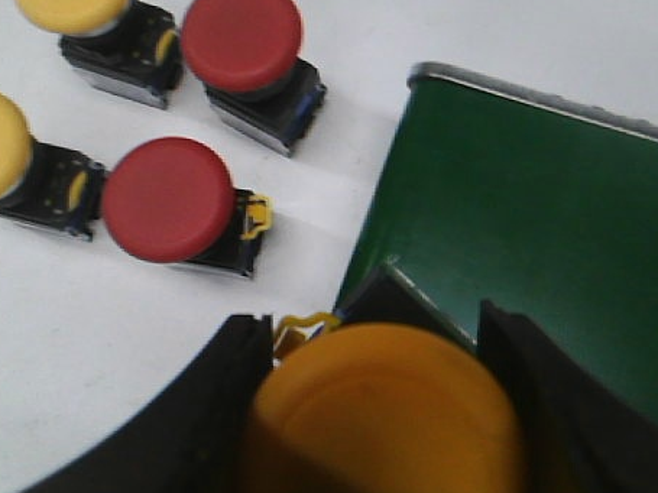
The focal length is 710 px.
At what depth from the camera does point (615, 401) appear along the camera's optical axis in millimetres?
91

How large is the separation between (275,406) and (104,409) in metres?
0.190

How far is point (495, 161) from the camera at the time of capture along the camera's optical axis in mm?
211

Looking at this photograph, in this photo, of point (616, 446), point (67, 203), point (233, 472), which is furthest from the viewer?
point (67, 203)

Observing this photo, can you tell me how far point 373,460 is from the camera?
0.097 meters

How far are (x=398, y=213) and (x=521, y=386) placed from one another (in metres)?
0.111

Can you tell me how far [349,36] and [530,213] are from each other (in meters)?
0.128

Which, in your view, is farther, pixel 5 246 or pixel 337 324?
pixel 5 246

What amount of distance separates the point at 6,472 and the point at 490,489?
0.753ft

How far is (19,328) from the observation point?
11.05 inches

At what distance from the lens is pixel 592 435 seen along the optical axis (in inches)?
3.25

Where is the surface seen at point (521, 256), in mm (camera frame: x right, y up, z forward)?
(56, -3, 206)

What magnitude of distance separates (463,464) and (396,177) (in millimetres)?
128

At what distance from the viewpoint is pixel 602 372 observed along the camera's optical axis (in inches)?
7.84

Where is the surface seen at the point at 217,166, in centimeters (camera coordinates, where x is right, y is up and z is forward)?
(-3.3, 2.3, 21.0)

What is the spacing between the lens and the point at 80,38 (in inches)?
9.36

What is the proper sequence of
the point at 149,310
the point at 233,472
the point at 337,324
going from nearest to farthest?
the point at 233,472, the point at 337,324, the point at 149,310

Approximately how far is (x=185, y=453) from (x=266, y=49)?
0.158 meters

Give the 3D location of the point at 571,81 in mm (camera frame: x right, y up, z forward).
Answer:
(100, 68, 284)

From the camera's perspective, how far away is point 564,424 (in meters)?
0.087

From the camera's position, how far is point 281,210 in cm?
28.3

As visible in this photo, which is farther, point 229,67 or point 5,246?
point 5,246

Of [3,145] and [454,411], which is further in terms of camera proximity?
[3,145]
